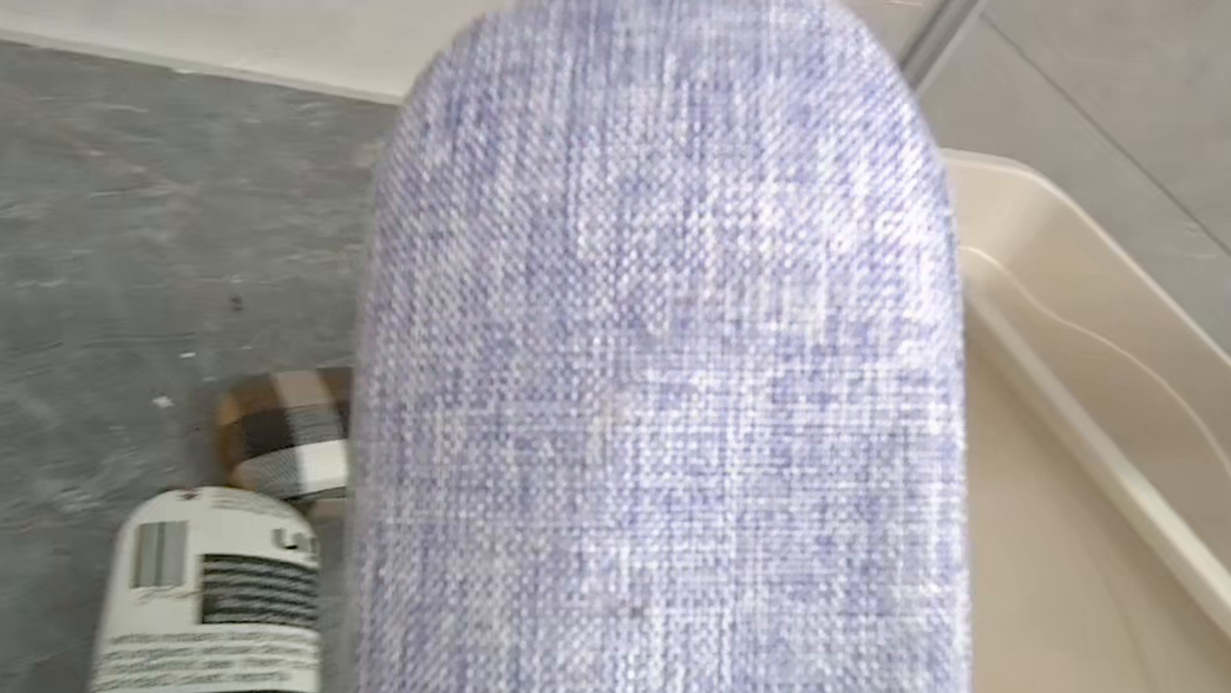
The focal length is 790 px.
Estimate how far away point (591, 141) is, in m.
0.073
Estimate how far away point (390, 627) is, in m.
0.074
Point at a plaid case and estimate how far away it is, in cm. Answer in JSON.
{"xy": [283, 414], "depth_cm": 30.3}
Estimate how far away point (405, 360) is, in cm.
7.5
